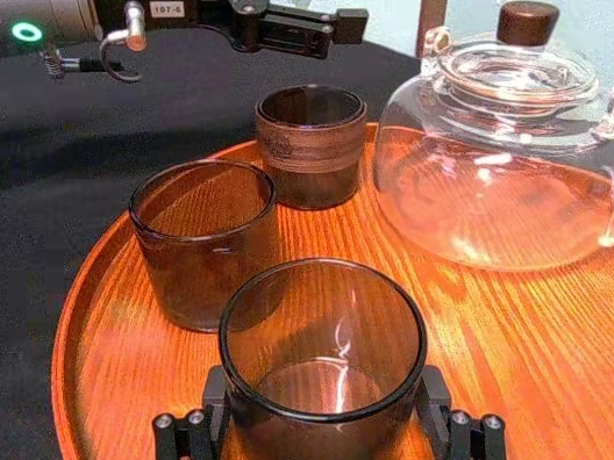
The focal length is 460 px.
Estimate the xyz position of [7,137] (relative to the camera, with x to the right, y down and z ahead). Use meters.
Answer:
(-0.270, -0.083, 0.412)

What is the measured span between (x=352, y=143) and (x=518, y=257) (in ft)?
0.378

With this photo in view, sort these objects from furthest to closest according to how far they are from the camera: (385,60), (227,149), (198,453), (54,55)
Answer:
1. (385,60)
2. (227,149)
3. (54,55)
4. (198,453)

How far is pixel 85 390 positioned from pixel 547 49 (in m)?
0.268

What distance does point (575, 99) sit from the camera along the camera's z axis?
0.691 ft

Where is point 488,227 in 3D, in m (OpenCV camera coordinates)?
(0.091, -0.001, 0.229)

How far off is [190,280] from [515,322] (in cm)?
15.5

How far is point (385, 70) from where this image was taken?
0.526 metres

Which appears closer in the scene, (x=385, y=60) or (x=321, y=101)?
(x=321, y=101)

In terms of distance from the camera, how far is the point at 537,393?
18.9 cm

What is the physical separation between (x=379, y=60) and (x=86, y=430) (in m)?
0.501

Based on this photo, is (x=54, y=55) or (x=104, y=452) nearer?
(x=104, y=452)

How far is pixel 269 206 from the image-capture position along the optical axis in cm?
20.5

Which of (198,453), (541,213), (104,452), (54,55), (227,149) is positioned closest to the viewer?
(198,453)

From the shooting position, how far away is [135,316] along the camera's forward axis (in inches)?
8.97

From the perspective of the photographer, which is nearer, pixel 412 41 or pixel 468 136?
pixel 468 136

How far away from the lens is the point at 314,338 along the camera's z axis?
0.189m

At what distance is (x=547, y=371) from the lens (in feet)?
0.647

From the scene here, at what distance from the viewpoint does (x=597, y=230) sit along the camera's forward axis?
0.733ft

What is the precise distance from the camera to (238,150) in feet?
1.136

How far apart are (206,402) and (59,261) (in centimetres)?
16.4

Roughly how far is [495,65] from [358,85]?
0.270 m

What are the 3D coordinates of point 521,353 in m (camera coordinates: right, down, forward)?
(0.097, 0.056, 0.205)
